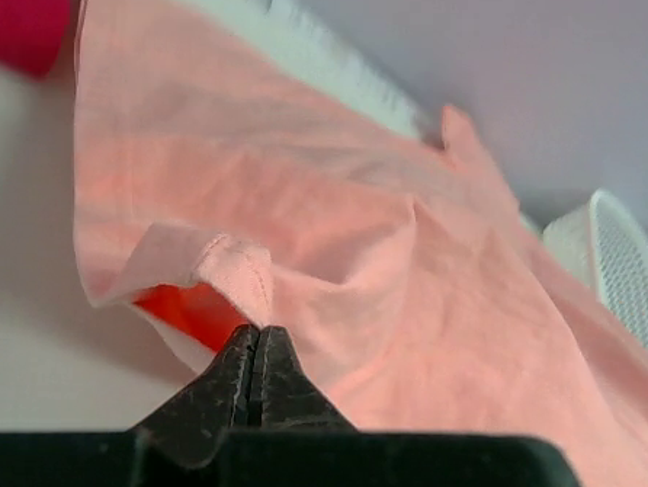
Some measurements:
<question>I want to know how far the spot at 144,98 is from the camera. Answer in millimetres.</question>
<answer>382</answer>
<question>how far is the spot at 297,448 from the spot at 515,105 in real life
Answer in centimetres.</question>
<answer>74.3</answer>
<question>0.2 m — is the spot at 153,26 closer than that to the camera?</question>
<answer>No.</answer>
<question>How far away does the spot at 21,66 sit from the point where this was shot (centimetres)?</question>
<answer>35.3</answer>
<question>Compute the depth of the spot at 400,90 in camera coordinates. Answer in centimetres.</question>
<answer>70.8</answer>
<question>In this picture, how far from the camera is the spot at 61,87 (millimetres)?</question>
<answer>380</answer>
